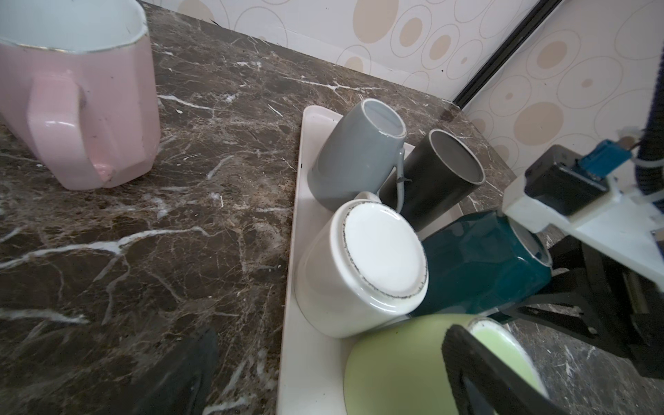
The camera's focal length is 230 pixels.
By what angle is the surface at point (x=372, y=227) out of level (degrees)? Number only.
4
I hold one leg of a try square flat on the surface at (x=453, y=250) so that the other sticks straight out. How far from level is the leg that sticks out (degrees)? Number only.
10
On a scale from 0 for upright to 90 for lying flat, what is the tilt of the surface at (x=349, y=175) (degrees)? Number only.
9
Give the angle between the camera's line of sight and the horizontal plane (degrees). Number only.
46
